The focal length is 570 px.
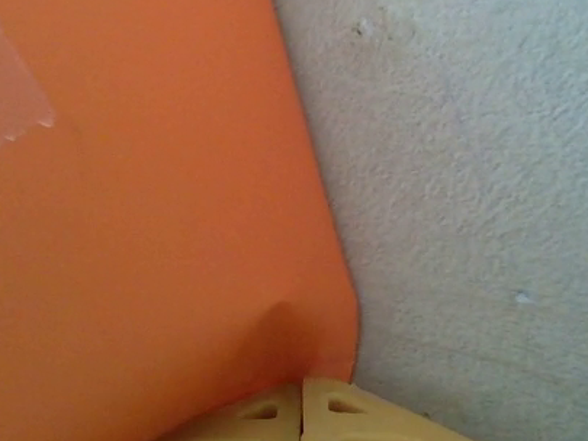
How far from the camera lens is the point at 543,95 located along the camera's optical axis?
0.068 meters

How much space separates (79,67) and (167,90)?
11 mm

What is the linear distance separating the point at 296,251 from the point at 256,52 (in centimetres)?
3.0

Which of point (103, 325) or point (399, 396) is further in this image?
point (399, 396)

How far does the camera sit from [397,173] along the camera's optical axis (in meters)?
0.084

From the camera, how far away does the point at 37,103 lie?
0.061 m

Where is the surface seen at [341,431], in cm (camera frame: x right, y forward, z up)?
(0.6, 7.5, -2.7)

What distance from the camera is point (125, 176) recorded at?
67 mm

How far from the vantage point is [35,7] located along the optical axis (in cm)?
6.1

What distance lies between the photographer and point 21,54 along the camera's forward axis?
6.0cm

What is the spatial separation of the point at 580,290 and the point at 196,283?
4.8cm

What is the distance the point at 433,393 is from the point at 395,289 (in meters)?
0.017

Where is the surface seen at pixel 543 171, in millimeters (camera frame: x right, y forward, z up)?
(31, 70, 6)

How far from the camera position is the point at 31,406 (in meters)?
0.058

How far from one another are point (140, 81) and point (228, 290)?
2.8 centimetres

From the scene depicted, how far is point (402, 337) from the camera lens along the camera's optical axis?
0.291 feet

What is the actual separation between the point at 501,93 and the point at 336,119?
0.026 m

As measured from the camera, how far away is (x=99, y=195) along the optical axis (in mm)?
65

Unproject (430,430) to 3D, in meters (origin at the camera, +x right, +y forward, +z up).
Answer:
(0.018, 0.075, -0.027)
